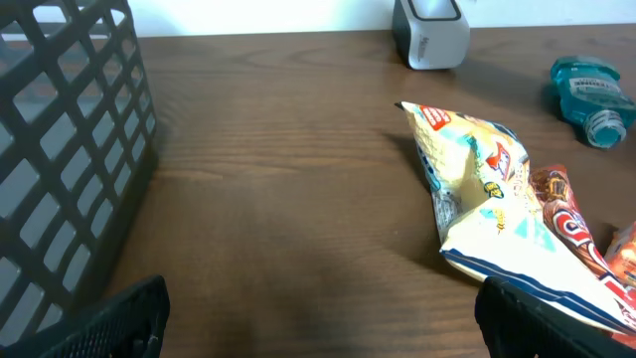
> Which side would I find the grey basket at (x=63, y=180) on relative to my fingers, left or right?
left
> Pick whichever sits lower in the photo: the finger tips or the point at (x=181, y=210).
the finger tips
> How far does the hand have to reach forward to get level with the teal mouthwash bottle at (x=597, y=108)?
285 millimeters
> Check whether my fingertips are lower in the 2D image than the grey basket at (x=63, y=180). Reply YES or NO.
YES
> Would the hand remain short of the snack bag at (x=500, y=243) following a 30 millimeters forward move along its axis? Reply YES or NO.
YES
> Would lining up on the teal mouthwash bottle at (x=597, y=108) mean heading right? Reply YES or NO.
YES
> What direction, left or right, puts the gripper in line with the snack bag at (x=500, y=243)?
right
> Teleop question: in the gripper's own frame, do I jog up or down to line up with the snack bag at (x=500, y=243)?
down
